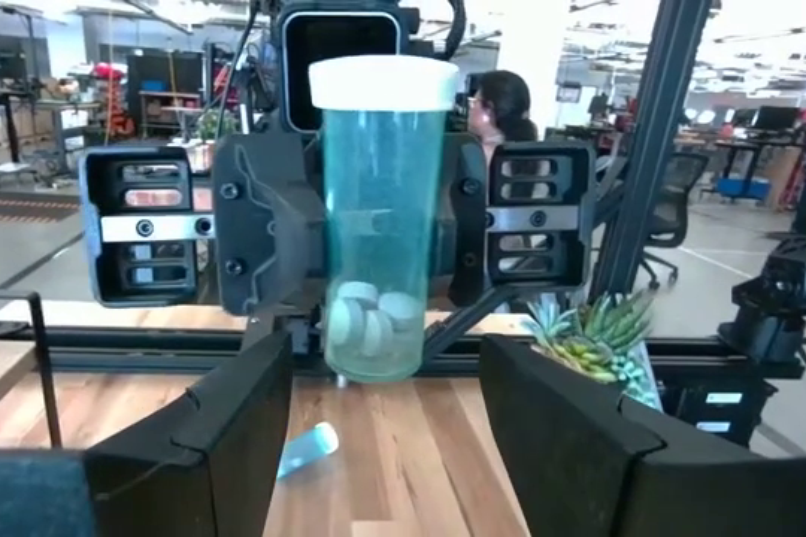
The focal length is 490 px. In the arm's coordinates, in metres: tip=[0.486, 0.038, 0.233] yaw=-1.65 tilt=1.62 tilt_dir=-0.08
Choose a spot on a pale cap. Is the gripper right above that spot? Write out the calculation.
Pale cap: at (382, 84)
Spot straight below the gripper: (395, 356)
Error right in the picture: about -0.007 m
Error up in the picture: about -0.009 m, ignoring height (the point only appears above the landing spot because of the viewpoint)
Picture right, in the arm's axes = (cos(yaw), sin(yaw)) = (cos(-1.65), sin(-1.65)) = (-0.079, -0.997)
Picture up, in the arm's axes = (-sin(yaw), cos(yaw)) = (0.997, -0.079)
Move = error right * picture right + error up * picture up = -0.007 * (-0.079, -0.997) + (-0.009) * (0.997, -0.079) = (-0.008, 0.008) m
New position = tip + move = (0.486, 0.038) + (-0.008, 0.008) = (0.478, 0.046) m
Length of the move = sqrt((-0.008)^2 + 0.008^2) = 0.011 m
Lined up (within 0.02 m)? 0.011 < 0.02, so yes
